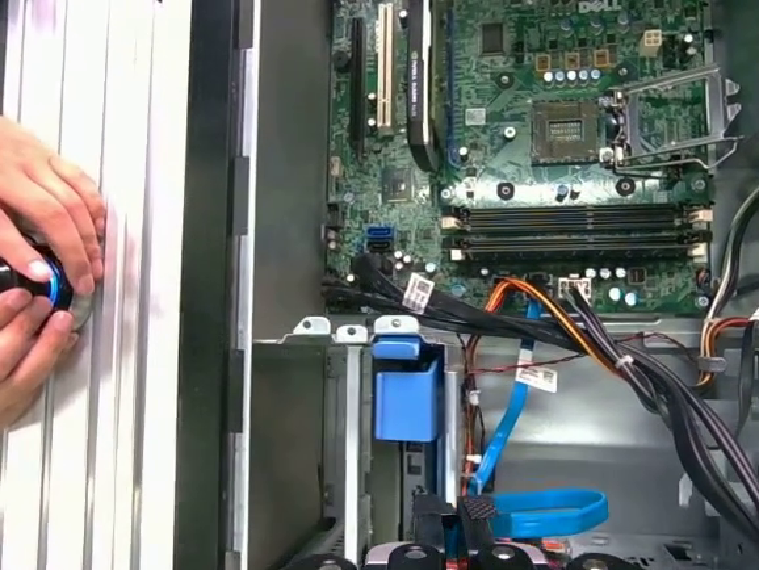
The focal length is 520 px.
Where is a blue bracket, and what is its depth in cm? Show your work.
Position in the image: (407, 364)
Edge pixels: (407, 335), (407, 440)
Size in the image = 440 - 335 = 105 px
Physical size ~ 4.0 cm
Depth = focal length * physical size / size in the image = 520 * 4.0 / 105 = 19.8 cm
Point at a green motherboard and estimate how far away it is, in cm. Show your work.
Position in the image: (527, 195)
Edge pixels: (332, 143), (707, 157)
Size in the image = sqrt((707 - 332)**2 + (157 - 143)**2) = 375 px
Physical size ~ 24.0 cm
Depth = focal length * physical size / size in the image = 520 * 24.0 / 375 = 33.3 cm
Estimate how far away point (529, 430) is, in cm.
34.6
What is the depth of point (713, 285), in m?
0.314
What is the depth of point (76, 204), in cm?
38.0
